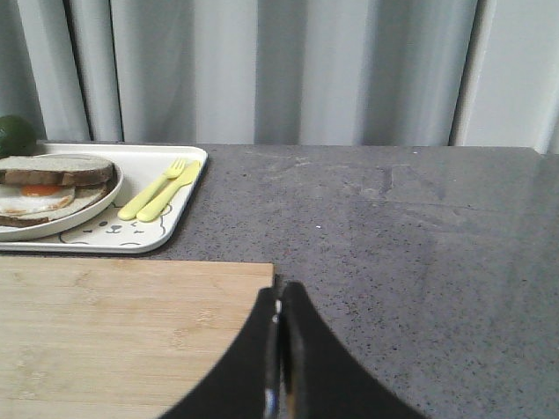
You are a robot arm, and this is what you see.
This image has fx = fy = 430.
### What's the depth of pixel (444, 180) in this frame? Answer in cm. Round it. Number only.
60

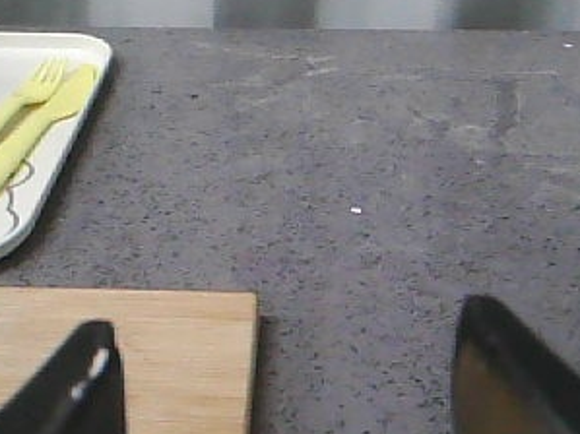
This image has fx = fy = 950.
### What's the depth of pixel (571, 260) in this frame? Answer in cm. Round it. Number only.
47

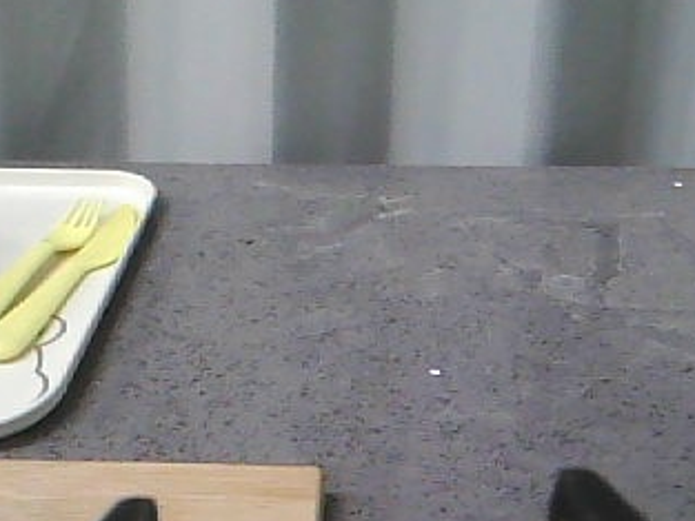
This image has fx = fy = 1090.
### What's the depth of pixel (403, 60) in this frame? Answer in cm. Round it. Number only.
71

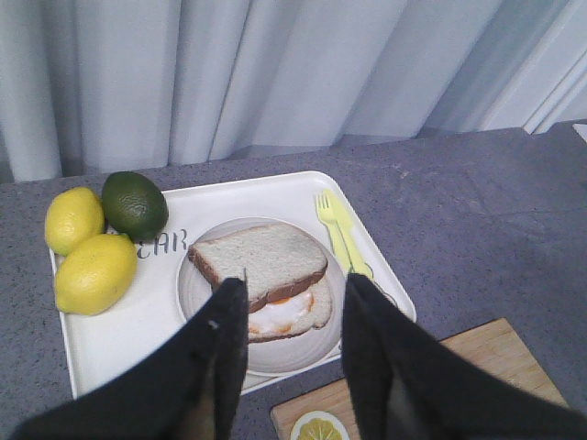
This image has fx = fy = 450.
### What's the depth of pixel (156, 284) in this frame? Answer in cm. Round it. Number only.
50

